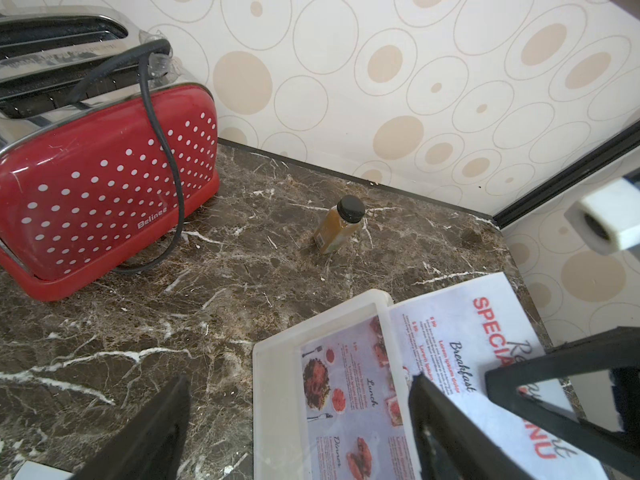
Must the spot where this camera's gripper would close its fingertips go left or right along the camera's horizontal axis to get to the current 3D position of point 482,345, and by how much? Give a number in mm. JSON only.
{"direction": "right", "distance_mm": 110}

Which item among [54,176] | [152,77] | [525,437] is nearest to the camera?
[525,437]

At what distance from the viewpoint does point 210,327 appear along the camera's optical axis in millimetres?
349

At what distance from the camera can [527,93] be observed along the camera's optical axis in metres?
0.537

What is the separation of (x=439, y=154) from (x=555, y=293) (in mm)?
423

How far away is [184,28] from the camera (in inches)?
15.65

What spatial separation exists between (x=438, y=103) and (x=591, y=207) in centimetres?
45.0

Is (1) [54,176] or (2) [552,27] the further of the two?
(2) [552,27]

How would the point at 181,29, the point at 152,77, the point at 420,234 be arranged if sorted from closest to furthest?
the point at 152,77 → the point at 181,29 → the point at 420,234

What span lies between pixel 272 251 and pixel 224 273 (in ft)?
0.283

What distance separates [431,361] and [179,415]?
0.532 feet

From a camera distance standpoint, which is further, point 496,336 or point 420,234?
point 420,234

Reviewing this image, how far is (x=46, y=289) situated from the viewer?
0.268m

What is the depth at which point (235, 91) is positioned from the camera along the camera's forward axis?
1.583 ft

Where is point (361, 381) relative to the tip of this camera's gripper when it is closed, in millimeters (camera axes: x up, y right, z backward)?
(-53, 39, -119)

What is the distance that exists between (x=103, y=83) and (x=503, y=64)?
0.595 meters

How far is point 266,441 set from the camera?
0.936 ft

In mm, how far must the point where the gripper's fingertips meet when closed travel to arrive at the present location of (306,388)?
182

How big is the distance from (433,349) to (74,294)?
390 millimetres

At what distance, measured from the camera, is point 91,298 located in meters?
0.306

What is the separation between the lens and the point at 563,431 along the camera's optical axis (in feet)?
0.485

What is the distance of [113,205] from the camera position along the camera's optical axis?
0.856ft

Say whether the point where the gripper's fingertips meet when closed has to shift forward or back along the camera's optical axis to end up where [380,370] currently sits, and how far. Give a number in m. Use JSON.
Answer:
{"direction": "forward", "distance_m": 0.109}

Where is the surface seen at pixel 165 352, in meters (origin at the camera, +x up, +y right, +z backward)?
(-0.128, -0.189, -0.314)

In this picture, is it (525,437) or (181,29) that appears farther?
(181,29)

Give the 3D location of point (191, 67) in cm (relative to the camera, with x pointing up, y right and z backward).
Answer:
(27.5, -22.0, -44.1)

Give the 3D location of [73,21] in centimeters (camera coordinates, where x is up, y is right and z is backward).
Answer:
(20.6, -24.8, -25.0)
